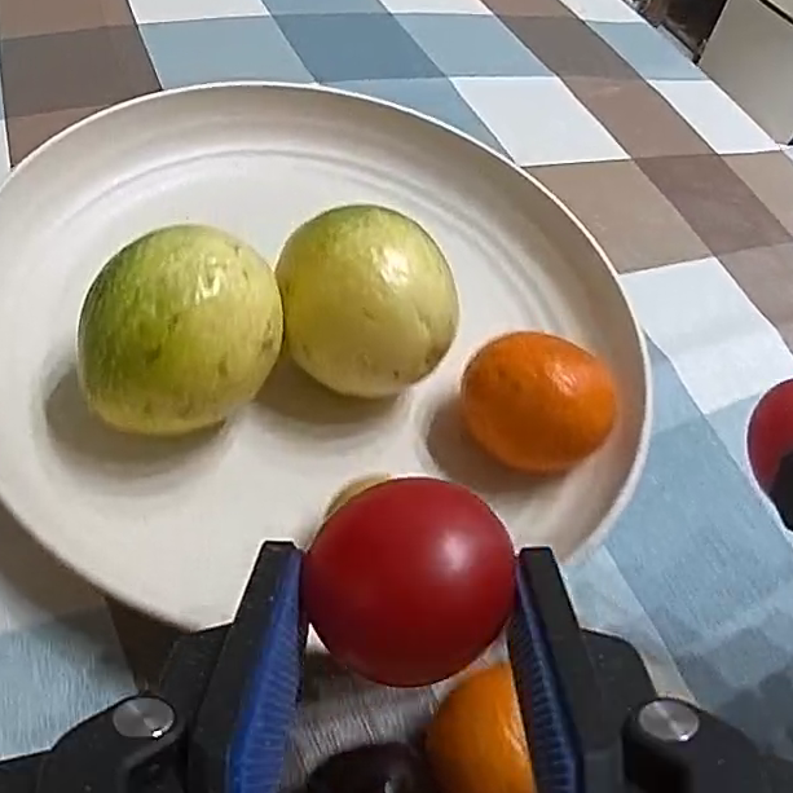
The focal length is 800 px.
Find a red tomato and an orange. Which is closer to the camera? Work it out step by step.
Red tomato: at (410, 569), depth ≈ 10.4 cm
Orange: at (540, 395), depth ≈ 19.5 cm
Depths: 10.4 < 19.5
Closer to the camera: red tomato
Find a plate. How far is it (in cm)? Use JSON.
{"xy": [166, 523], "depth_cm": 18.2}
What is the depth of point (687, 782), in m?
0.069
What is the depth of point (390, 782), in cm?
14.0
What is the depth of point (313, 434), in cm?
21.0
